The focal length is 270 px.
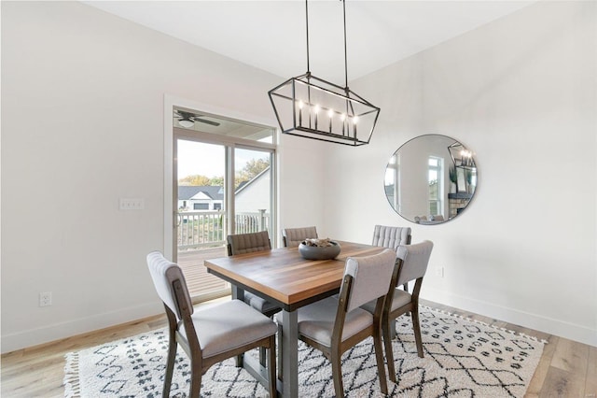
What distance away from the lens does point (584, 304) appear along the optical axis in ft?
7.72

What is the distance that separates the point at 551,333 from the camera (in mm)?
2488

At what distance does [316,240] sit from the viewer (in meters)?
2.24

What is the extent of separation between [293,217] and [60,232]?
2.72 m

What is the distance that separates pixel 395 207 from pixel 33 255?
149 inches

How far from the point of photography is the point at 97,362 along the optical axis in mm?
2033

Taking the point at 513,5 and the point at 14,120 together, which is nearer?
the point at 14,120

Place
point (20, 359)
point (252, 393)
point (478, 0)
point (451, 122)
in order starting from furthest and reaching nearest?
point (451, 122) > point (478, 0) > point (20, 359) > point (252, 393)

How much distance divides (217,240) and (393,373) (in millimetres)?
2504

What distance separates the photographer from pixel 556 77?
2498 mm

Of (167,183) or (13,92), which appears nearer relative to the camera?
(13,92)

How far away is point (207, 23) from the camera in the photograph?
2.85m

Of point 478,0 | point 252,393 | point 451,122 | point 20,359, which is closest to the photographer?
point 252,393

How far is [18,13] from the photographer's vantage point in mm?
2244

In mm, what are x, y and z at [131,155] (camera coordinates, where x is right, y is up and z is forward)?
(-1686, 437, 2768)

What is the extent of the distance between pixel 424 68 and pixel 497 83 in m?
0.85

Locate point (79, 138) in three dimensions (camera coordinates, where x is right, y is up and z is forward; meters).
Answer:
(-1.98, 0.55, 2.49)

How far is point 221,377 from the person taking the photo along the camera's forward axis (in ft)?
6.13

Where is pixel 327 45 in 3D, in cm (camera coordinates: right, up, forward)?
(35, 184, 329)

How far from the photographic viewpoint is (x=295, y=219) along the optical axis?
426cm

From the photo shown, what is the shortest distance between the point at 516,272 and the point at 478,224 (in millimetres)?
551

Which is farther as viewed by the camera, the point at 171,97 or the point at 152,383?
the point at 171,97

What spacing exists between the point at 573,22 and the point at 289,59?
9.17 ft
